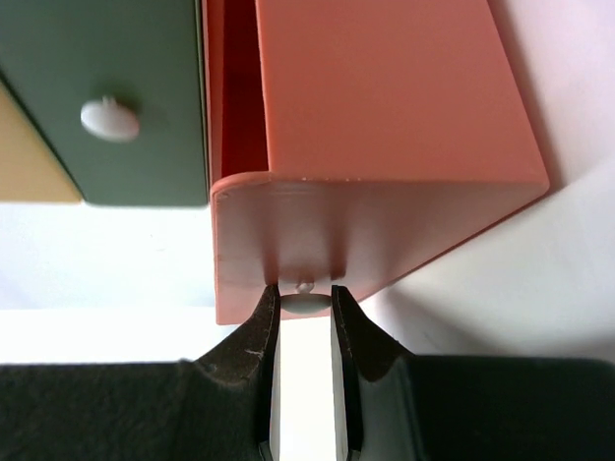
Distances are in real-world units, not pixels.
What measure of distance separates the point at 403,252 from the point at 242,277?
5.2cm

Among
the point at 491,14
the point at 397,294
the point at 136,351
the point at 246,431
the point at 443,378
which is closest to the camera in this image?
the point at 443,378

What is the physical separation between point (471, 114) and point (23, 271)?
97.8cm

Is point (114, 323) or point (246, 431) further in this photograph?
point (114, 323)

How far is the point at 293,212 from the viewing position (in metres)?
0.083

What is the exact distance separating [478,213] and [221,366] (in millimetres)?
68

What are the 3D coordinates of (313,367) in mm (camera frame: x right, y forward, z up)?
(5, 303, -108)

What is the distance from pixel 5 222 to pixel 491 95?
2.639 feet

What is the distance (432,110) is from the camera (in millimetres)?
82

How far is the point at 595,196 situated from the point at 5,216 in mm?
807

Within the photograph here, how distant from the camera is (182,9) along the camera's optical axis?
0.397 ft

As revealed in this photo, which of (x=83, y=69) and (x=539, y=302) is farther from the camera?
(x=83, y=69)

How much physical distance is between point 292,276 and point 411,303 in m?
0.048

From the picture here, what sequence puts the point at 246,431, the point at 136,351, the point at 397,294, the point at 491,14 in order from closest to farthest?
the point at 246,431
the point at 491,14
the point at 397,294
the point at 136,351

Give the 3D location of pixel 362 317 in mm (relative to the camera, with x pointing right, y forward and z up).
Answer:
(15, 106, -24)

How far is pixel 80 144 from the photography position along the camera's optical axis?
0.178 meters

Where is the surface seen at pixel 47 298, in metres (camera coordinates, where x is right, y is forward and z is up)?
(-0.633, 0.942, -0.166)

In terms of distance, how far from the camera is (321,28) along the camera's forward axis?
0.082 metres

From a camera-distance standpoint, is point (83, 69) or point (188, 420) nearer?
point (188, 420)

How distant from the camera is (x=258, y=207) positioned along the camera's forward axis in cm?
8.0

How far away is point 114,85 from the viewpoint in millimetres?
146

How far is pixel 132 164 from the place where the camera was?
0.195 m

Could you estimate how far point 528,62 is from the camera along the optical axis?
91mm
